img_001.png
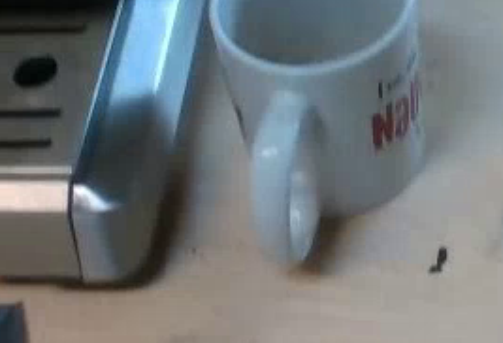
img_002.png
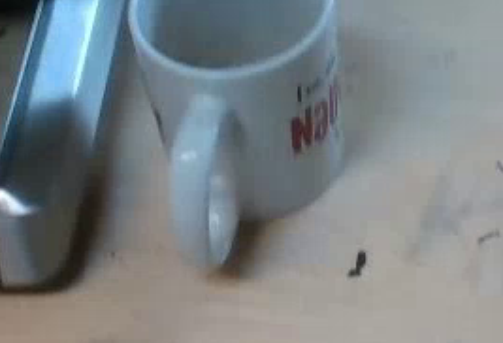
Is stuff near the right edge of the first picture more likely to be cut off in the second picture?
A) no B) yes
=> A) no
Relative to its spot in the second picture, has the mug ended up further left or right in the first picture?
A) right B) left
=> A) right
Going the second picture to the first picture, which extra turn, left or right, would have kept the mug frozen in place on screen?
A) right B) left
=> A) right
